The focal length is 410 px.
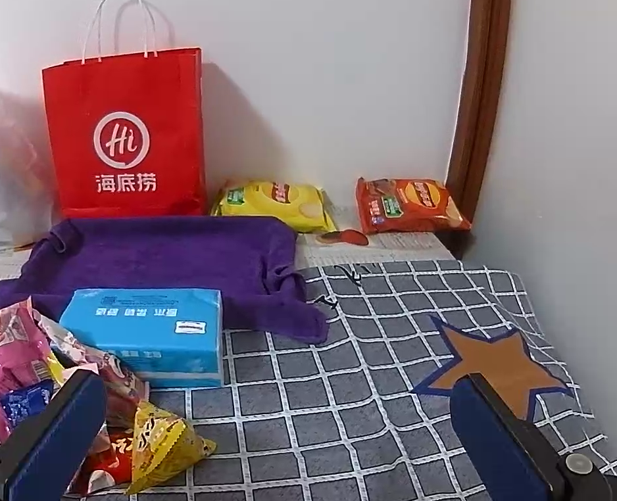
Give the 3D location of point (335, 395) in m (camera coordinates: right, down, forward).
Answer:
(0.026, 0.131, 0.353)

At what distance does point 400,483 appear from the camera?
265 millimetres

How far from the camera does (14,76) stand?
1.630 feet

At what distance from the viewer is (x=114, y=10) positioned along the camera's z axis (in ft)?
1.611

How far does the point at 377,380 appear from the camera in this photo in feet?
1.215

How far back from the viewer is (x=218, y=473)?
0.263 metres

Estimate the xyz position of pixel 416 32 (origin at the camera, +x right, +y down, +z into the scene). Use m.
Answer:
(0.187, -0.368, 0.601)

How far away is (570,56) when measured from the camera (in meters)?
0.431

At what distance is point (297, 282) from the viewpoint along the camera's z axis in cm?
45.6

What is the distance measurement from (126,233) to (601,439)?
66.6cm

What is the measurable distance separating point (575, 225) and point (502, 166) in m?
0.202

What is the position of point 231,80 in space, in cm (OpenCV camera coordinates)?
(-11.9, -27.0, 59.5)

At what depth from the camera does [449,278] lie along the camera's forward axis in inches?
21.27

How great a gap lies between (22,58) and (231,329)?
557 millimetres

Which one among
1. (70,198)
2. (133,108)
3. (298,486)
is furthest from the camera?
(70,198)

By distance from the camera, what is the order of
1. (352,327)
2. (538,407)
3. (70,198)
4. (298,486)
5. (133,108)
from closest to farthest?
(298,486) → (538,407) → (352,327) → (133,108) → (70,198)

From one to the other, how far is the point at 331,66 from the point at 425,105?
18.6 cm

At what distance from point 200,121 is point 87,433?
0.494m

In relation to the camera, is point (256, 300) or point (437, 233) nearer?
point (256, 300)

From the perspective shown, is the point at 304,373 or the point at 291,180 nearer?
the point at 304,373

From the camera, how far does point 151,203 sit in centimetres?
55.8

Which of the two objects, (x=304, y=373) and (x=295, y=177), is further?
(x=295, y=177)

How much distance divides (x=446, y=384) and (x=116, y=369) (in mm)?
303
